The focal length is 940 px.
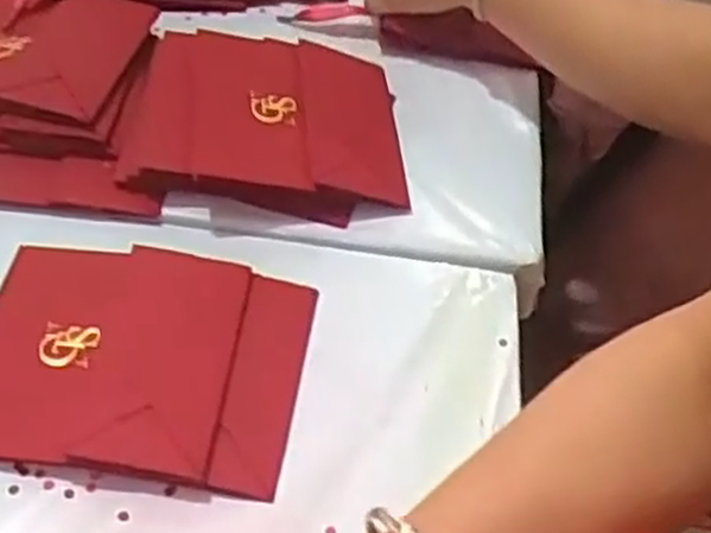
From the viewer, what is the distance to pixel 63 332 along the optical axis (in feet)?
1.66

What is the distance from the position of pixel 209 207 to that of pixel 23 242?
116 mm

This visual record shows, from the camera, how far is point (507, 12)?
0.60 m

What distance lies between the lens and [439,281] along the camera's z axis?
1.893ft

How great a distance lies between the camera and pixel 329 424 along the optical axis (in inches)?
19.69

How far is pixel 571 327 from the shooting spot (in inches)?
30.50

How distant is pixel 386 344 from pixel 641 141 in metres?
0.26

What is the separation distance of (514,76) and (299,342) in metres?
0.30

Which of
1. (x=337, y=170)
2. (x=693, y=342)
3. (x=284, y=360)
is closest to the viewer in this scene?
(x=693, y=342)

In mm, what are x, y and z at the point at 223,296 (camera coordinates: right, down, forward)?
(-76, 17, 537)

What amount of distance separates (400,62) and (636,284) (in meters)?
0.26

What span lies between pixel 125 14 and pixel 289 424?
1.188ft

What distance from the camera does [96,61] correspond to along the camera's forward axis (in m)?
0.64

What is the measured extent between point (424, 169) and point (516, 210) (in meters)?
0.07

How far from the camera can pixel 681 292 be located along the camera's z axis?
0.75m

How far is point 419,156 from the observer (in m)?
0.65

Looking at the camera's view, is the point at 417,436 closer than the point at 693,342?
No

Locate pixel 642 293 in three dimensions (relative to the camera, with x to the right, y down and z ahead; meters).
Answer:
(0.228, 0.021, 0.753)

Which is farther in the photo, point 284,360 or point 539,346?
point 539,346

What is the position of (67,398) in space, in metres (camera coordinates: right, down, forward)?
(-0.148, 0.068, 0.480)

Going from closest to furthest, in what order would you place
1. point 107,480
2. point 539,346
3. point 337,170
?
point 107,480
point 337,170
point 539,346

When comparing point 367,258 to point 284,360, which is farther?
point 367,258

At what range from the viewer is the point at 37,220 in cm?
57.9
